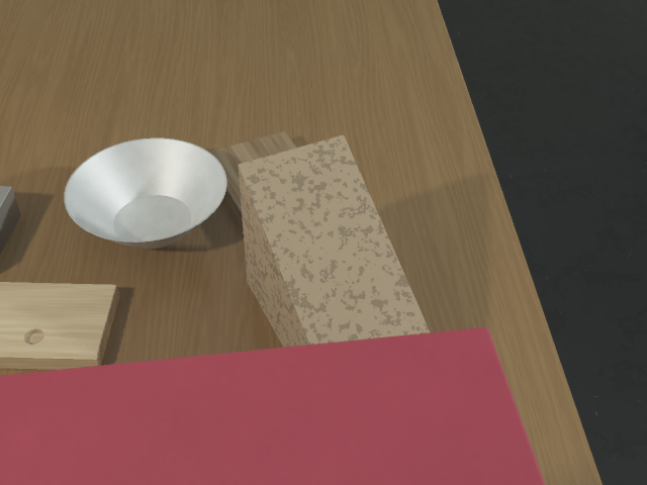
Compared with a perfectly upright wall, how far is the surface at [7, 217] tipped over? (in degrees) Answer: Approximately 0°
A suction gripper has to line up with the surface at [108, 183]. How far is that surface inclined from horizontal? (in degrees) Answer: Approximately 50°
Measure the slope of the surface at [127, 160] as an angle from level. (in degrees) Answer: Approximately 51°
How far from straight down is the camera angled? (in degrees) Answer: Approximately 46°
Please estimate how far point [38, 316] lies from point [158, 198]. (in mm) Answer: Approximately 132 mm
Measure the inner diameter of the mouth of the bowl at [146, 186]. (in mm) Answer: Approximately 106 mm
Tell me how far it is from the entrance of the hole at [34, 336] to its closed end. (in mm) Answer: Approximately 3 mm
